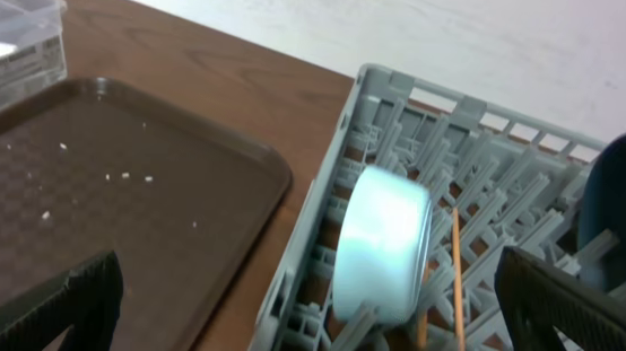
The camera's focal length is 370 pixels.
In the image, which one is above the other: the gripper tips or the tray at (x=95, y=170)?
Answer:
the tray at (x=95, y=170)
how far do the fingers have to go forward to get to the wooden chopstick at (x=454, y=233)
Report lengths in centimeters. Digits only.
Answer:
24.2
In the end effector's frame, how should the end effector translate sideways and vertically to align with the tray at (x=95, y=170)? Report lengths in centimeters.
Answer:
left by 21.5 and down by 10.2
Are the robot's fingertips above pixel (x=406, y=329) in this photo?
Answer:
yes
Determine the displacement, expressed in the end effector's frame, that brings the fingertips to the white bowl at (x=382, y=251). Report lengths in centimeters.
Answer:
right by 4.4, down by 8.2 and forward by 10.7
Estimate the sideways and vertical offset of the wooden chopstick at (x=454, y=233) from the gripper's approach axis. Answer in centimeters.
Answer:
right by 15.2 and down by 17.3
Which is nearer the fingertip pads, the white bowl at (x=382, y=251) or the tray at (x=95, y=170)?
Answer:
white bowl
